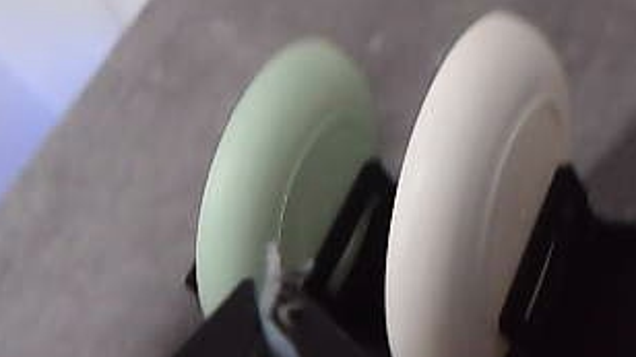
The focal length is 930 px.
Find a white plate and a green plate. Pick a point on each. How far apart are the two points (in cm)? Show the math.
White plate: at (490, 141), depth ≈ 41.1 cm
Green plate: at (302, 131), depth ≈ 52.4 cm
Offset in the image plane ≈ 7.9 cm
Depth offset = 52.4 - 41.1 = 11.3 cm
Total distance = √(offset in the image plane² + depth offset²) = √(7.9² + 11.3²) = 13.8 cm
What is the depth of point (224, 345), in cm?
10.6
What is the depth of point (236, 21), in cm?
102.1
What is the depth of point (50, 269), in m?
0.887
